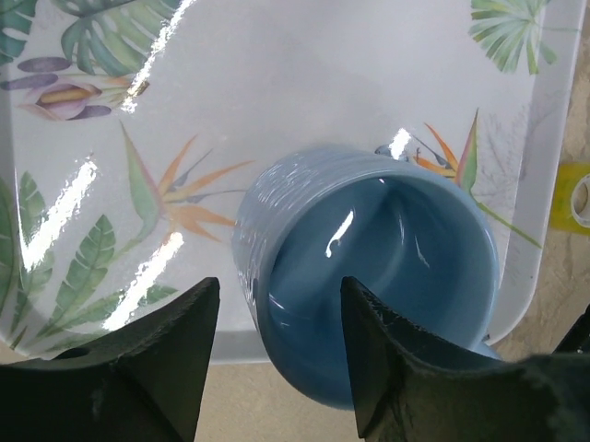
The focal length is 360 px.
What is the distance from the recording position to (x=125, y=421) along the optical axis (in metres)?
0.067

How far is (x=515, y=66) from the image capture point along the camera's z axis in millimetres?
212

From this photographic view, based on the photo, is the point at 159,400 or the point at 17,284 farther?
the point at 17,284

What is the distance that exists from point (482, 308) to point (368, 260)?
7.3 centimetres

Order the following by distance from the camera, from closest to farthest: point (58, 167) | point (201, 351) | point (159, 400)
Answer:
1. point (159, 400)
2. point (201, 351)
3. point (58, 167)

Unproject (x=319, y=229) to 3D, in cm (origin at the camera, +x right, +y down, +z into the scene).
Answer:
(1.1, 0.3, 19.7)

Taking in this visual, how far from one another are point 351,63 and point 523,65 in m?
0.109

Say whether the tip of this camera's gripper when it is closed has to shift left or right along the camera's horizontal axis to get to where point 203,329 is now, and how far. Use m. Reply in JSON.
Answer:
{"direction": "left", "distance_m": 0.024}

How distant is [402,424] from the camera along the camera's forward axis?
6.6cm

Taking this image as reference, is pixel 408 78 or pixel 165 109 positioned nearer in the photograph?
pixel 165 109

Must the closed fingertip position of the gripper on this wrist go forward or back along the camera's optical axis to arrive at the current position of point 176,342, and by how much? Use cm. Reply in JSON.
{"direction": "back", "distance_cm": 5.4}

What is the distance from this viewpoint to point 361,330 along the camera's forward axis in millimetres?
103

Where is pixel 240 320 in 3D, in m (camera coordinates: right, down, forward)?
(-0.034, 0.056, 0.206)

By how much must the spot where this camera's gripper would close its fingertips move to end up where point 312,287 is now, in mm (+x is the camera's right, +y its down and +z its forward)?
(15, 10, 51)

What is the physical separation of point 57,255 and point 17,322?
37 mm

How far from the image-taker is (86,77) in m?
0.170

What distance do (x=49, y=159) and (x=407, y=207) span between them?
17.9 centimetres

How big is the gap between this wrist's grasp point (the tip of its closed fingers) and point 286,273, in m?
0.048

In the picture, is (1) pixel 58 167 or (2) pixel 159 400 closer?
(2) pixel 159 400

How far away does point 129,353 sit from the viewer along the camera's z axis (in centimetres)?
7.2

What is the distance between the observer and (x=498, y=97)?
21.3 cm

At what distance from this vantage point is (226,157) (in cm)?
18.8

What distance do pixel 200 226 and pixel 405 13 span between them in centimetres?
16.0

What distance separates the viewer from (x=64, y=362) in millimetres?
63

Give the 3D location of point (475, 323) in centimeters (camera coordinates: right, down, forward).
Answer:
(6.8, 3.8, 13.7)

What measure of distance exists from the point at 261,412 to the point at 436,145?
0.195m

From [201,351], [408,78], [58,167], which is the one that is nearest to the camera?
[201,351]
